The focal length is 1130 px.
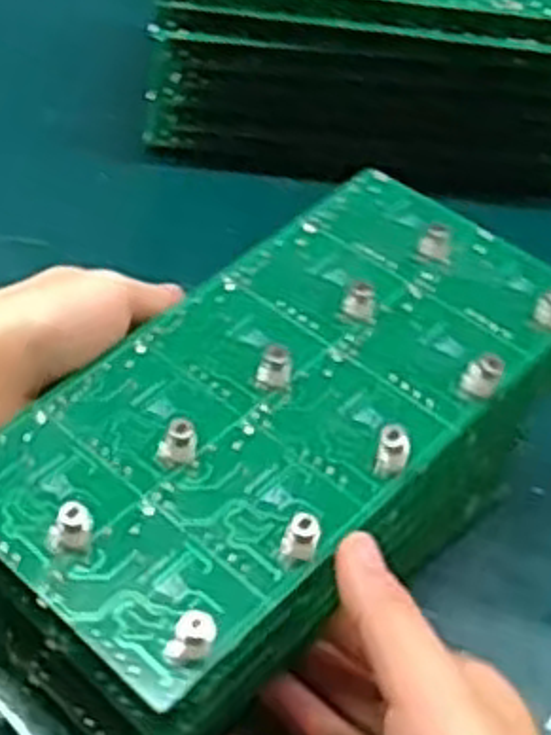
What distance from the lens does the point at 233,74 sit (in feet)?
1.93

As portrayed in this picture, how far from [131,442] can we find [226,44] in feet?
0.93

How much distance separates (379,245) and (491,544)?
138 mm

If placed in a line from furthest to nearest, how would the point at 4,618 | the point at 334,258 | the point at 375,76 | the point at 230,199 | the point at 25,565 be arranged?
1. the point at 230,199
2. the point at 375,76
3. the point at 334,258
4. the point at 4,618
5. the point at 25,565

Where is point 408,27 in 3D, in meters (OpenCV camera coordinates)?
(0.066, -0.170, 0.567)

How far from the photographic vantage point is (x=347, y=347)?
15.79 inches

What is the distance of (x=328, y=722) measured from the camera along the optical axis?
0.39 m

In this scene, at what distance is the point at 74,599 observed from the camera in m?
0.33

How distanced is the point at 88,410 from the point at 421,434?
110 millimetres

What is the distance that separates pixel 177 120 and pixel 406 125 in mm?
123

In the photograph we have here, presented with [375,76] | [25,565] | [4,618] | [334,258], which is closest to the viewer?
[25,565]

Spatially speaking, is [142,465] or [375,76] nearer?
[142,465]

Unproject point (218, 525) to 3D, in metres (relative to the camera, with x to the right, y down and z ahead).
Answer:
(-0.017, 0.048, 0.346)

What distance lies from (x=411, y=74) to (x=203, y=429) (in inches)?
11.26

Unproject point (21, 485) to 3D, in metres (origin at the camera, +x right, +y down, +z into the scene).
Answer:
(-0.080, 0.037, 0.352)

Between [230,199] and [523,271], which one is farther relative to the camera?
[230,199]

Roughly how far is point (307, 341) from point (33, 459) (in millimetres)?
106

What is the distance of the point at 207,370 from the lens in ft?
1.28

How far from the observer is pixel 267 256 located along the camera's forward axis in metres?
0.43

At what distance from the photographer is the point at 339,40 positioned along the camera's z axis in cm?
57.3

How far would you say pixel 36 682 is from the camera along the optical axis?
1.211 ft

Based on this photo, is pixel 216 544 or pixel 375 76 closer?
pixel 216 544

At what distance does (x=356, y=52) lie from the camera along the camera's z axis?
57.6 centimetres
